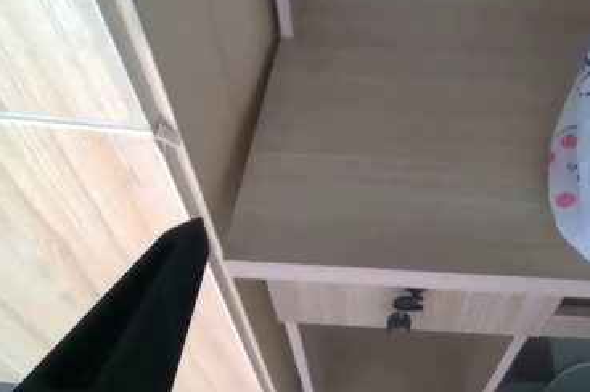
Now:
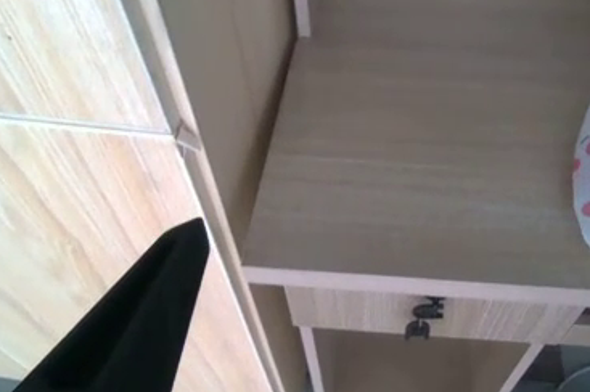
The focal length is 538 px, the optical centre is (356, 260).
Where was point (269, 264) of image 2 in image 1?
[251, 258]
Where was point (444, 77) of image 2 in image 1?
[424, 75]
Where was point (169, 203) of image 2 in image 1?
[151, 198]
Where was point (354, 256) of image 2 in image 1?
[334, 249]
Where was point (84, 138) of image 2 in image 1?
[65, 135]
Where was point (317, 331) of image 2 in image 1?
[302, 327]
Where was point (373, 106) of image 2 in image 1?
[354, 104]
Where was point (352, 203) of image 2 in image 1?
[333, 197]
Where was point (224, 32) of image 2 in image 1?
[202, 31]
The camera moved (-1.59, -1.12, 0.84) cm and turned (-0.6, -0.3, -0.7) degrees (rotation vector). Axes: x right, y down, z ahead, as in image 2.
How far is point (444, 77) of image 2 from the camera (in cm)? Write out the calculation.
Same point in image 1: (424, 75)
Lens distortion: small
Corrected for the turn = (424, 75) rotated by (0.6, 0.3, 0.7) degrees = (429, 69)
Parallax in x = 429 − 444 = -15 px
Pixels from centre = 429 − 356 = 73 px
Depth = (focal length × move right − pixels from centre × move ahead) ÷ parallax = (538 × (-1.59) − 73 × 0.84) ÷ (-15) = (-855.42 − 61.32) ÷ (-15) = -916.74 ÷ (-15) = 61.1 cm
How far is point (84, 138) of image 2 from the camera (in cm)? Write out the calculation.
Same point in image 1: (65, 135)
Lens distortion: small
Corrected for the turn = (65, 135) rotated by (0.6, 0.3, 0.7) degrees = (69, 126)
Parallax in x = 69 − 84 = -15 px
Pixels from centre = 69 − 356 = -287 px
Depth = (focal length × move right − pixels from centre × move ahead) ÷ parallax = (538 × (-1.59) − (-287) × 0.84) ÷ (-15) = (-855.42 − (-241.08)) ÷ (-15) = -614.34 ÷ (-15) = 41.0 cm
